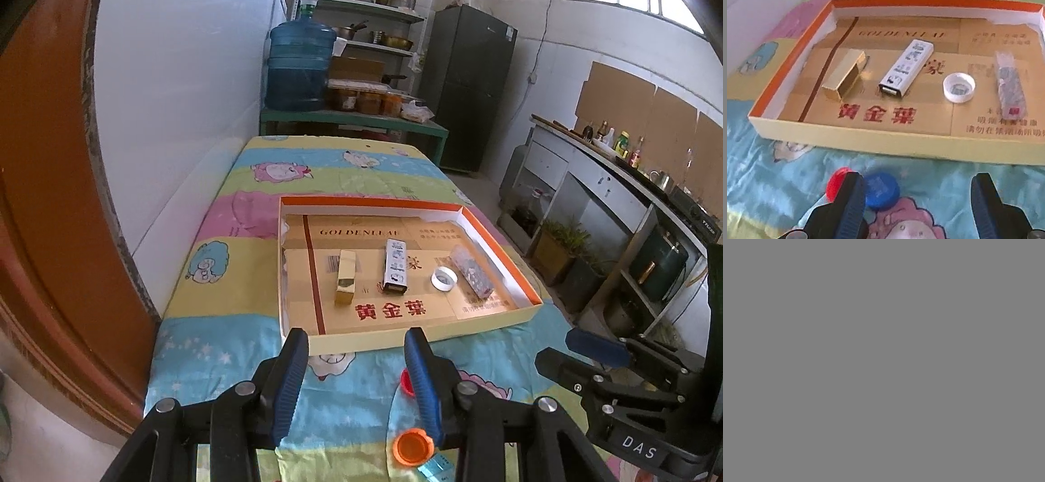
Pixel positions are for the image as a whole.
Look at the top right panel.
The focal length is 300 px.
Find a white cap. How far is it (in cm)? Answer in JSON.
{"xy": [959, 86], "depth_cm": 29.5}
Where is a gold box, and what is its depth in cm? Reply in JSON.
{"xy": [846, 76], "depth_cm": 29.7}
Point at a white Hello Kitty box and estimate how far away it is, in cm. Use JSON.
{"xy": [907, 66], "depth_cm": 30.6}
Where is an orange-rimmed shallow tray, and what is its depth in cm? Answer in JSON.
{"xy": [916, 141], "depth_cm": 22.9}
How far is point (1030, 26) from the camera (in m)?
0.370
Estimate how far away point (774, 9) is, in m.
0.444
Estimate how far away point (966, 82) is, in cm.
29.3
